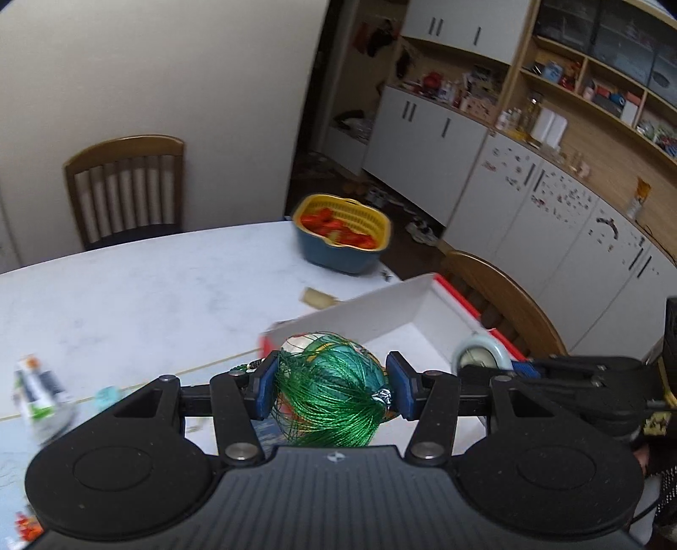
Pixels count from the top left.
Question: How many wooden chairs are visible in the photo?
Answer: Two wooden chairs are visible.

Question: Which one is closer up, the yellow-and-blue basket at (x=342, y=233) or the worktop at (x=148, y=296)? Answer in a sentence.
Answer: The worktop is closer.

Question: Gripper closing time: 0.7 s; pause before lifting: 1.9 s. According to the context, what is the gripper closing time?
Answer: The gripper closing time is 0.7 s.

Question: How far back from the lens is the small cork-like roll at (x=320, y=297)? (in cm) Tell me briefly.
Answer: 50.4 centimetres or so.

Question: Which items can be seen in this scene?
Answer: The scene includes a white table, wooden chairs, a basket holding red items, an open white box, a bundle of shiny green strands held by a gripper, and white cabinets.

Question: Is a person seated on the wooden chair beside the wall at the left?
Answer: No, it is empty.

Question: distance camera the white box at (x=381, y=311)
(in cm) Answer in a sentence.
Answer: The camera is 42.6 centimetres from the white box at (x=381, y=311).

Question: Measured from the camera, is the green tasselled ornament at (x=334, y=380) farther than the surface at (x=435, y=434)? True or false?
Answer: True

